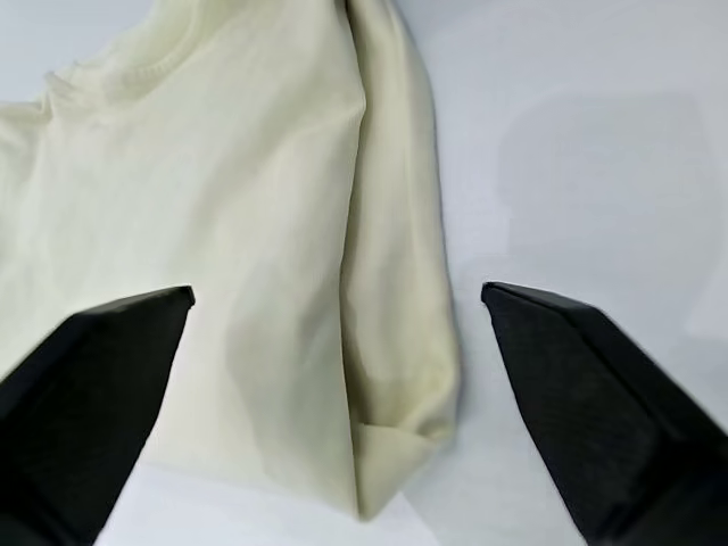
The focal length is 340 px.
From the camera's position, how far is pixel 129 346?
0.073 m

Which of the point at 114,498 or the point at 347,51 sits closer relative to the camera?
the point at 114,498

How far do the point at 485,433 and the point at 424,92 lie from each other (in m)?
0.125

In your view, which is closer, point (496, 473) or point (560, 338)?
point (560, 338)

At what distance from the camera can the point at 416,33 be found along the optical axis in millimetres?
143

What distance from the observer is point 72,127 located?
23.5 cm

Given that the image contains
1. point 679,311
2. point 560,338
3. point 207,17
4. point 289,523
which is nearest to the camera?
point 560,338

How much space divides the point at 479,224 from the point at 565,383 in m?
0.070

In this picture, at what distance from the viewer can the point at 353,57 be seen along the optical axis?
0.144 meters

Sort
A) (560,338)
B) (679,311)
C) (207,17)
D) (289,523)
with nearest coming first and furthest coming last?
(560,338) → (679,311) → (289,523) → (207,17)

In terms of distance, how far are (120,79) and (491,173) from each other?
23.3cm

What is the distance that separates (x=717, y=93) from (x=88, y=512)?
184 mm

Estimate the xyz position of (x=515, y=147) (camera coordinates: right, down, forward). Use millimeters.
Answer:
(54, -49, 121)

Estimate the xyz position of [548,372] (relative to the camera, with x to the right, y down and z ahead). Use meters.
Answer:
(0.038, 0.017, 0.069)

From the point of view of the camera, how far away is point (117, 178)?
20.9 cm

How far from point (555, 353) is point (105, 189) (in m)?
0.256

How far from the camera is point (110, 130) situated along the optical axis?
0.711 feet

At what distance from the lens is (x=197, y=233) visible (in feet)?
0.547

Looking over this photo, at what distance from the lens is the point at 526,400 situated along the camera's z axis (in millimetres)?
79

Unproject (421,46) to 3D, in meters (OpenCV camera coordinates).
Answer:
(0.024, -0.099, 0.141)

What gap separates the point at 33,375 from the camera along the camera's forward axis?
0.054 metres

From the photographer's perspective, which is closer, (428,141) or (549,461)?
(549,461)
